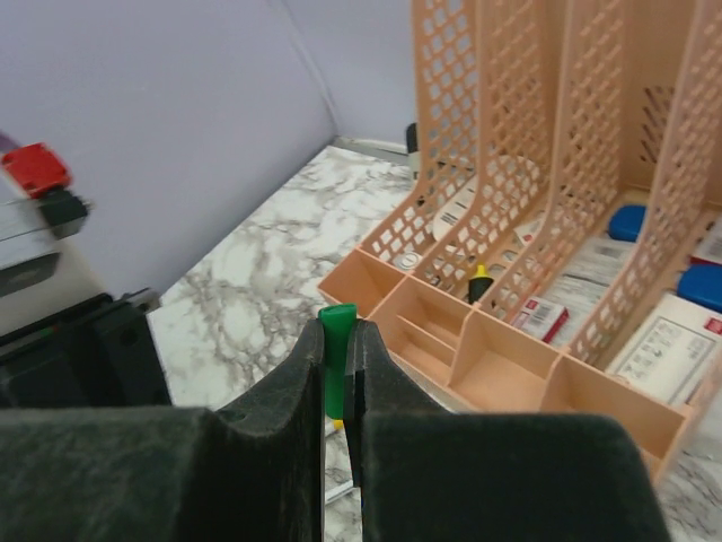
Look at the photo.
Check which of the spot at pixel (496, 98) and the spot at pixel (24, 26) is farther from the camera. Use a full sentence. Between the spot at pixel (496, 98) and the spot at pixel (24, 26), the object deeper in the scene is the spot at pixel (24, 26).
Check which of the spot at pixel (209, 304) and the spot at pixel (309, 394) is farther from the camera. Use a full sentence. Between the spot at pixel (209, 304) and the spot at pixel (309, 394), the object deeper in the scene is the spot at pixel (209, 304).
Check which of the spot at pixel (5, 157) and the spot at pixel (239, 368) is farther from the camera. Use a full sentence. Between the spot at pixel (5, 157) and the spot at pixel (239, 368), the object deeper in the scene is the spot at pixel (239, 368).
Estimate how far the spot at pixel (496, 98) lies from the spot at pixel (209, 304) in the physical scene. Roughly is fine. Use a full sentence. The 3D distance between the spot at pixel (209, 304) and the spot at pixel (496, 98) comes to 49 centimetres.
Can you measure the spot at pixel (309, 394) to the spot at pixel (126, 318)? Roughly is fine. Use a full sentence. The spot at pixel (126, 318) lies at a distance from the spot at pixel (309, 394) of about 14 centimetres.
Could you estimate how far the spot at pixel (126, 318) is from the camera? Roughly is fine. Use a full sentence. The z-distance from the camera to the spot at pixel (126, 318) is 19 centimetres.
